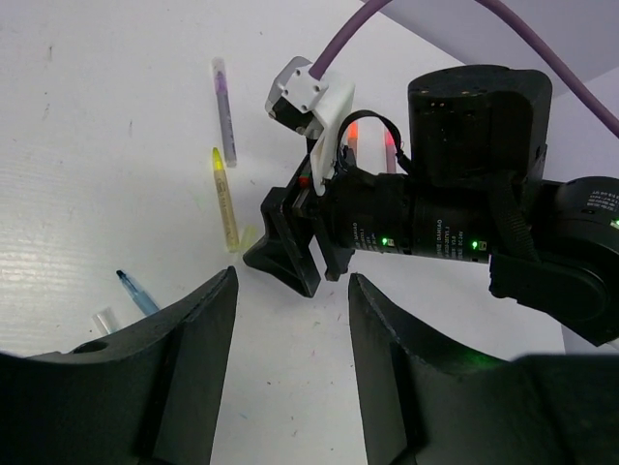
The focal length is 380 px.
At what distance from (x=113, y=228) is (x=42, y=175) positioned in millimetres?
66

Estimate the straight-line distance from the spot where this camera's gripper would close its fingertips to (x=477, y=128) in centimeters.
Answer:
12.9

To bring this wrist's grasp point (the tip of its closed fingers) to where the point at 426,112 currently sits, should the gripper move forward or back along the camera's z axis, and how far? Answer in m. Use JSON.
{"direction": "forward", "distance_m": 0.055}

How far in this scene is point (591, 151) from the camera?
2.395 feet

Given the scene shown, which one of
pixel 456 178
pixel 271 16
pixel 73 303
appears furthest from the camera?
pixel 271 16

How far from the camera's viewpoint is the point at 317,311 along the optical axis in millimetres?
409

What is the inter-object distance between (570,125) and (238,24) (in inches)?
27.77

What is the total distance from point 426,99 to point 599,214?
10.8cm

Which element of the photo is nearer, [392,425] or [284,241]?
[392,425]

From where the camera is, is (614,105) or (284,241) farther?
(614,105)

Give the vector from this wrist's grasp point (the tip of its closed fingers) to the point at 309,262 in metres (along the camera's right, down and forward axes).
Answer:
(0.007, 0.003, 0.140)

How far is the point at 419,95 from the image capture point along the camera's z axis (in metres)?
0.202

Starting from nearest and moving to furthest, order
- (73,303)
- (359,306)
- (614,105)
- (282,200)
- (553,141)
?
(359,306) → (282,200) → (73,303) → (614,105) → (553,141)

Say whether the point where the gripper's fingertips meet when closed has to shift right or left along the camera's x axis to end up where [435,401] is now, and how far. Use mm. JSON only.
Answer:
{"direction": "right", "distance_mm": 23}

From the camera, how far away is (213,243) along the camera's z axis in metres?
0.364

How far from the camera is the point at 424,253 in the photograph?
256 mm

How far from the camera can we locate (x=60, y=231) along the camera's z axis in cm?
29.8

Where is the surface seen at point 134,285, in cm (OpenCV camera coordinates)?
(-14.6, 4.2, 31.8)

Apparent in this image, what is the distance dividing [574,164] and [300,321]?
0.690 meters

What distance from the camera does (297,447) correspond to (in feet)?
1.191

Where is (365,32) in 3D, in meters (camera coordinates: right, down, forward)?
(0.085, -0.302, 0.561)

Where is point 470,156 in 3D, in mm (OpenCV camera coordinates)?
(89, -43, 207)

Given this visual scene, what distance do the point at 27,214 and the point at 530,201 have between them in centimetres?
35.3

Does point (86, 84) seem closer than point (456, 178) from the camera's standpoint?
No

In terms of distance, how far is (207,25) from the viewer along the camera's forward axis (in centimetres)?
41.5

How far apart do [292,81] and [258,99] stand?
0.228m

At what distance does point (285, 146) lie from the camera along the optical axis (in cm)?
43.6
